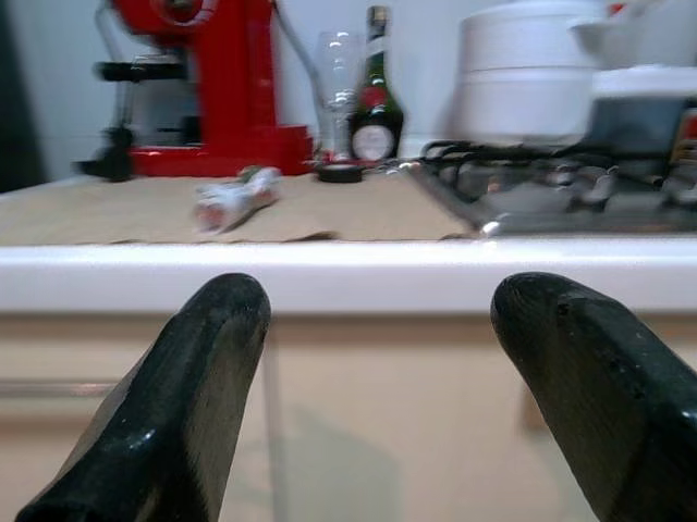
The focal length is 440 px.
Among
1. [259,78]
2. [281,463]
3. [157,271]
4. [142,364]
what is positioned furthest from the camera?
[259,78]

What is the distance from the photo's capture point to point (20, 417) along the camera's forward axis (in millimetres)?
317

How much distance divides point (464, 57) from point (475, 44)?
0.028m

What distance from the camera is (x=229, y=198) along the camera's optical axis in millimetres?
338

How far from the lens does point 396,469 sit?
0.338 m

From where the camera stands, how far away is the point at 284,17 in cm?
67.2

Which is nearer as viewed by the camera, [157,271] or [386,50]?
[157,271]

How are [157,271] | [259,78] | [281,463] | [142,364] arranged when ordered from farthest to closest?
[259,78]
[281,463]
[157,271]
[142,364]

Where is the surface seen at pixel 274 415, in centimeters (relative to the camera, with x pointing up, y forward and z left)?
(-11.8, 32.4, 5.4)

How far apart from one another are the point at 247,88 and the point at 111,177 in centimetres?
21.5

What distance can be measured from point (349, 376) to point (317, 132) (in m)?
0.503

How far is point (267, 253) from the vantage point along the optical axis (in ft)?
0.979

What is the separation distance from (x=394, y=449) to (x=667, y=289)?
0.721 ft

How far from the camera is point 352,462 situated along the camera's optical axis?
0.336m

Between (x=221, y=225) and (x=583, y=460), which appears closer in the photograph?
(x=583, y=460)

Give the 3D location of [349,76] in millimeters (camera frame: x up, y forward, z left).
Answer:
(279, 671, -2)

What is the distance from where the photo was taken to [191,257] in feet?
0.956

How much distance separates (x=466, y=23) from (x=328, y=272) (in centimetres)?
48.1

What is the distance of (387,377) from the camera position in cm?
31.3

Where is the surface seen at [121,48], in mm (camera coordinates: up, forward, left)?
(338, 700, 365)

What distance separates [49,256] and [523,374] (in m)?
0.306

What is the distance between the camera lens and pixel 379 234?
0.348 m

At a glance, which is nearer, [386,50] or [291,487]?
[291,487]
